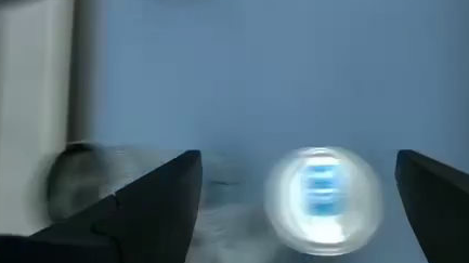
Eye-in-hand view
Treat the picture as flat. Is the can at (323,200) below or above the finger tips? In the picture, the can at (323,200) is below the finger tips.
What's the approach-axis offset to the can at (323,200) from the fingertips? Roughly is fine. Around 0.05 metres to go.
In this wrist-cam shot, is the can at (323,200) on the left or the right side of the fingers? I'd say right.
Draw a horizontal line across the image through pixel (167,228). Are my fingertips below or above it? In the image, the fingertips are above pixel (167,228).
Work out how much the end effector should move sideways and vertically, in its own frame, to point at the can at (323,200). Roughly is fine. It's 0.02 metres to the right and 0.05 metres down.
